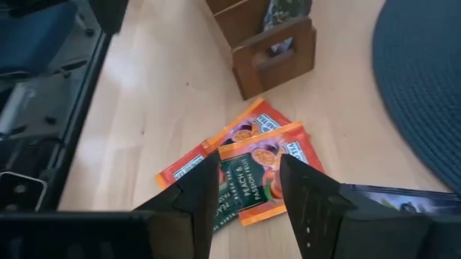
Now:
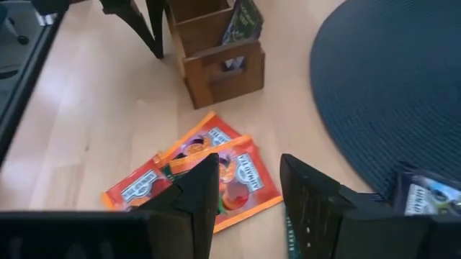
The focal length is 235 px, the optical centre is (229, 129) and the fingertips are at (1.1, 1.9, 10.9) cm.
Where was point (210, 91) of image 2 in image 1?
[259, 79]
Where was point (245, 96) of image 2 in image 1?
[296, 79]
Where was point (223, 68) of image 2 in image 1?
[270, 54]
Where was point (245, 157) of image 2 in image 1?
[295, 145]
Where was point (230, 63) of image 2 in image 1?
[277, 47]
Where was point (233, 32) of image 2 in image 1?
[276, 13]
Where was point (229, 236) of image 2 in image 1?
[279, 224]
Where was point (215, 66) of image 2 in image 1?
[261, 53]
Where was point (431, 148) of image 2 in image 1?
out of view
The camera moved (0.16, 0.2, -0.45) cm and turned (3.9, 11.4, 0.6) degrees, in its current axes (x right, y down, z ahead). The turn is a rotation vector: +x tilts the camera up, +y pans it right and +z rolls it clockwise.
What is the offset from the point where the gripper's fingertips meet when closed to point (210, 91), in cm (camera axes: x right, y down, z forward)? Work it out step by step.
Same point in image 1: (259, 79)
Lens distortion: small
Without the rotation = (259, 79) rotated by (-3.9, -11.4, -0.6) degrees = (212, 96)
Parallax in y = 96 - 91 = 5 px, too small to triangulate
Depth ≈ 23.3 cm
Right of the camera = (x - centre x) · depth / focal length = (210 - 229) · 23.3 / 235 = -1.9 cm
Down from the camera = (y - centre y) · depth / focal length = (91 - 129) · 23.3 / 235 = -3.8 cm
From the fingertips = (right, down, depth) - fingertips = (-1.9, -3.8, 23.3) - (1.1, 1.9, 10.9) = (-3.0, -5.7, 12.4) cm
Between the fingers? no
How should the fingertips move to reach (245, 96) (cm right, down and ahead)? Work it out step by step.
Same point in image 1: (296, 79)
Lens distortion: small
Without the rotation = (296, 79) rotated by (-3.9, -11.4, -0.6) degrees = (247, 97)
Parallax in x = 247 - 245 = 2 px, too small to triangulate
Depth ≈ 25.4 cm
Right of the camera = (x - centre x) · depth / focal length = (245 - 229) · 25.4 / 235 = 1.7 cm
Down from the camera = (y - centre y) · depth / focal length = (96 - 129) · 25.4 / 235 = -3.6 cm
From the fingertips = (right, down, depth) - fingertips = (1.7, -3.6, 25.4) - (1.1, 1.9, 10.9) = (0.6, -5.5, 14.5) cm
Between the fingers? no
